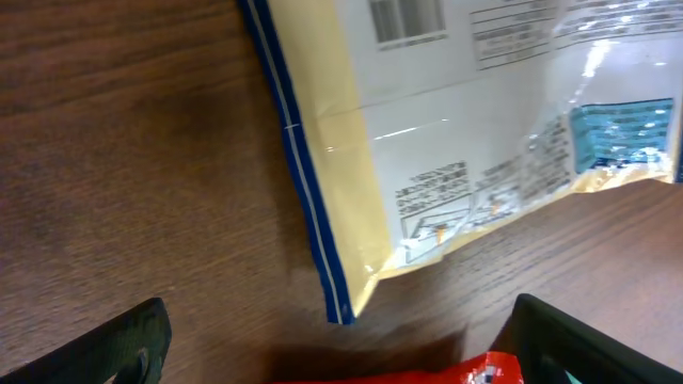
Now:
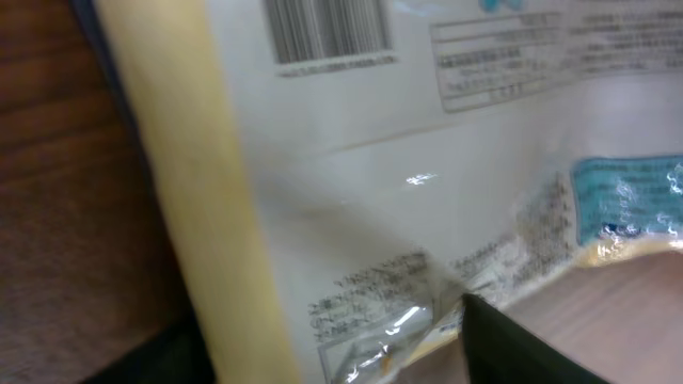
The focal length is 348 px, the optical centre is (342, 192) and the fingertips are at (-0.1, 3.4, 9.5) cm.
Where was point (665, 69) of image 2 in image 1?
[643, 32]
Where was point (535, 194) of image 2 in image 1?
[540, 131]
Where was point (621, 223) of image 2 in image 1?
[611, 156]
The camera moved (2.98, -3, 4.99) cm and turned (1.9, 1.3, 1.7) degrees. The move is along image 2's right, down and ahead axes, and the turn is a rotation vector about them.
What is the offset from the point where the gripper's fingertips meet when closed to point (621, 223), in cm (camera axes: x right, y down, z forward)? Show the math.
Same point in image 1: (611, 156)
Lens distortion: small
With the camera's turn undone = (611, 156) rotated by (-1.9, -1.3, -1.7) degrees = (597, 160)
Parallax in y = 160 - 223 = -63 px
Pixels from centre = 160 - 192 = -32 px
Depth = (focal length * move down - pixels from centre * move ahead) / parallax = (348 * (-3) - (-32) * 4.99) / (-63) = (-1044 - (-159.68)) / (-63) = -884.32 / (-63) = 14.0 cm
Right of the camera ~ 11.4 cm
Down from the camera ~ 1.3 cm
Offset = (right, down, depth) - fingertips = (11.4, 1.3, 14.0) - (-0.1, 3.4, 9.5) = (11.5, -2.1, 4.5) cm
Between the fingers? no
